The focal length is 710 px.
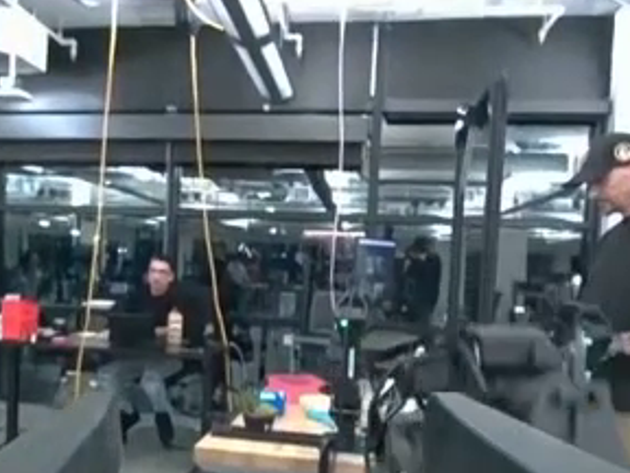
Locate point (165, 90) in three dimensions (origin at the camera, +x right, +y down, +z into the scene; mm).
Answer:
(-1105, -1056, 5180)

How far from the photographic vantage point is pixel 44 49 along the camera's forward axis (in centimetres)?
515.9

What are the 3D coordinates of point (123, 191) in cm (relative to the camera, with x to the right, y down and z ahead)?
(-143.2, -33.4, 518.8)

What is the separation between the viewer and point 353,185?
16.606ft

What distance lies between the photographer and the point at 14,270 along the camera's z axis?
521.8cm

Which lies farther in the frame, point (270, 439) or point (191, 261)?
point (191, 261)

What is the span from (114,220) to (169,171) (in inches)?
21.69

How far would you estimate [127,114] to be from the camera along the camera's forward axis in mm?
5181

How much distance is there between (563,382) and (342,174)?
4.587m

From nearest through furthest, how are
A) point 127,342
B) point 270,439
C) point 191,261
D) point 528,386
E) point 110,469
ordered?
point 110,469 → point 528,386 → point 270,439 → point 127,342 → point 191,261

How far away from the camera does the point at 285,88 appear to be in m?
3.948

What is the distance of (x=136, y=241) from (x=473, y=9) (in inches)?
109.18

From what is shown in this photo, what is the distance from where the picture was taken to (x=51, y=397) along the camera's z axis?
16.459 ft

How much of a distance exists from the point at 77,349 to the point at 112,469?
4.648 metres

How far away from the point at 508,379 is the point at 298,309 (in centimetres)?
446.6

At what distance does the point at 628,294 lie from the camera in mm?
2248

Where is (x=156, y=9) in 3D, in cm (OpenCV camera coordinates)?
(-112.4, -158.0, 500.6)

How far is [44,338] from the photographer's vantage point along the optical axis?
4.401 metres

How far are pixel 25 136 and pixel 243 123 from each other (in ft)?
5.554

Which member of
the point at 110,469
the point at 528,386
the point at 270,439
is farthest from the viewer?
the point at 270,439

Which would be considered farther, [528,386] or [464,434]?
[528,386]

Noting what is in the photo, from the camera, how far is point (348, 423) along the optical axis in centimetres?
196.6
